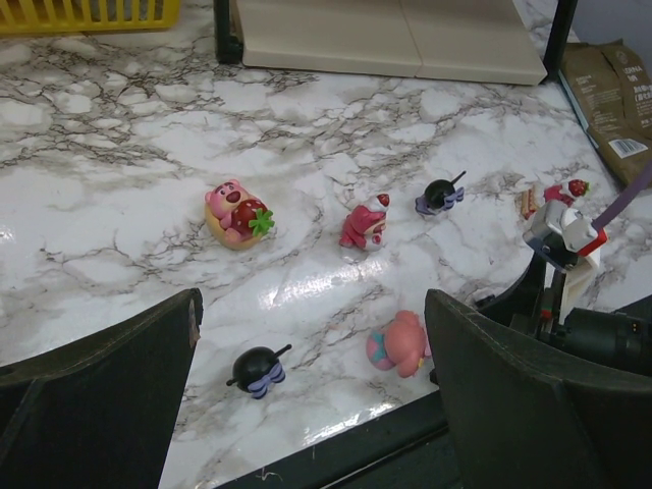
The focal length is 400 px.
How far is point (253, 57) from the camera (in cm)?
43.5
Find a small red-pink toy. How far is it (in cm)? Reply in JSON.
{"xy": [401, 346], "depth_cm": 34.5}
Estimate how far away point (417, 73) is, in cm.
52.6
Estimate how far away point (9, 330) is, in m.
0.298
